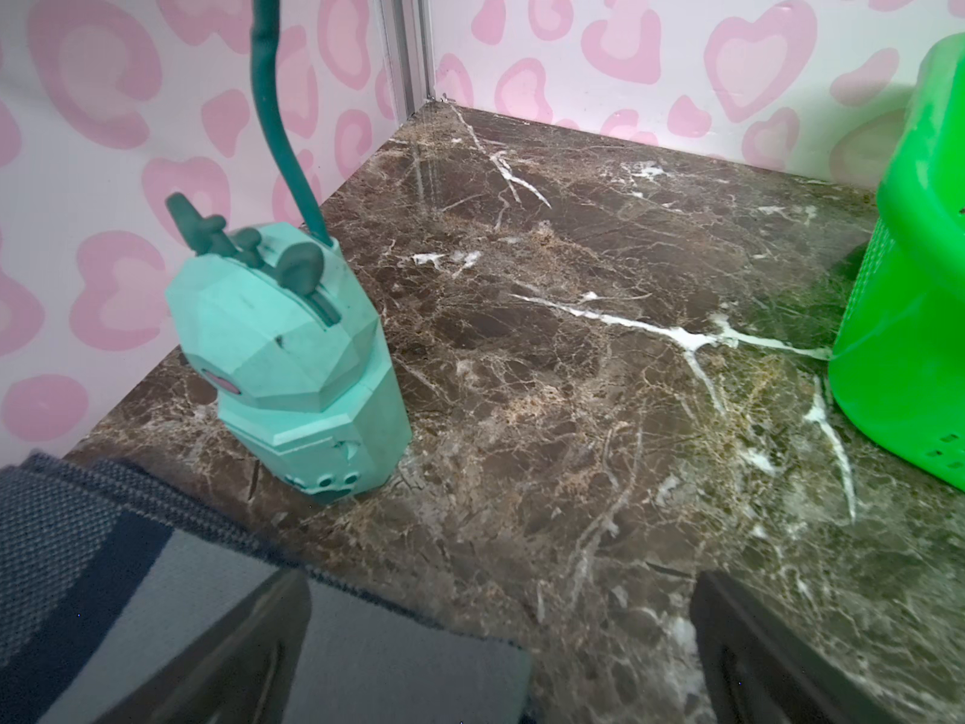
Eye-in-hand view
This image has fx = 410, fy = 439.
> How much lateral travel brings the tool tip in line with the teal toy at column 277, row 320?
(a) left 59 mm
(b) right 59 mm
(a) left 59 mm
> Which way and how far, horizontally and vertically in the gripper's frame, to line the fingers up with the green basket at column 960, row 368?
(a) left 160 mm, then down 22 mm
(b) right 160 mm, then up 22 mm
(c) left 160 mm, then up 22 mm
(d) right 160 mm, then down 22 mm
(b) right 160 mm, then up 22 mm
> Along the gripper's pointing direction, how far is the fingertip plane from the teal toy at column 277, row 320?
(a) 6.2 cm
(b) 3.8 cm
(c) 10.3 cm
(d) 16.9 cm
(b) 3.8 cm
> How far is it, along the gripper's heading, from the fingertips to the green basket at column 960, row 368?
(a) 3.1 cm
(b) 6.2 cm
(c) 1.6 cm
(b) 6.2 cm
